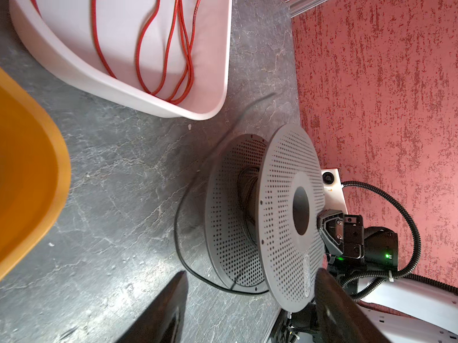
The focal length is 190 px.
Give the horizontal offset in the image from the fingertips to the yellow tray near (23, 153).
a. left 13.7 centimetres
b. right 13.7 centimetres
a

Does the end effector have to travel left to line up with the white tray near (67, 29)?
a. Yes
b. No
a

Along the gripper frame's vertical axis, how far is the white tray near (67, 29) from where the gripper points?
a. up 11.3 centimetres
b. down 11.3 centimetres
a

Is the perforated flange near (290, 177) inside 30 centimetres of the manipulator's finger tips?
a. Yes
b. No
a

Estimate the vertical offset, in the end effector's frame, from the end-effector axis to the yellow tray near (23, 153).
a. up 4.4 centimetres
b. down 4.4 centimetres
a

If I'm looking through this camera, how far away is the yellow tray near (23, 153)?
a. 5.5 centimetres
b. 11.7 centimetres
b

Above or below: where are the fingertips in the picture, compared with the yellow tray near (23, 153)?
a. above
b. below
b

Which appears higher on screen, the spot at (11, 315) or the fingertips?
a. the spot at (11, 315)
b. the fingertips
b

